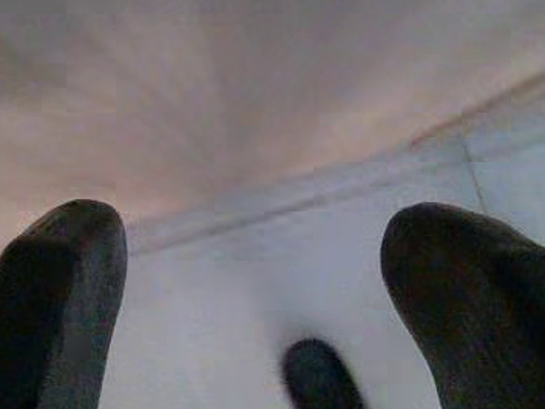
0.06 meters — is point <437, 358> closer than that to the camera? No
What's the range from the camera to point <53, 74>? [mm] The camera is 108 millimeters from point <53, 74>.
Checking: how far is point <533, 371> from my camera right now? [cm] 6.8 centimeters from the camera.
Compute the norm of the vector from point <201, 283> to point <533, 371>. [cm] Looks like 59.9 centimeters.
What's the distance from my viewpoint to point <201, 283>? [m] The depth is 0.655 meters.
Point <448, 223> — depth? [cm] Point <448, 223> sits about 9.3 centimeters away.
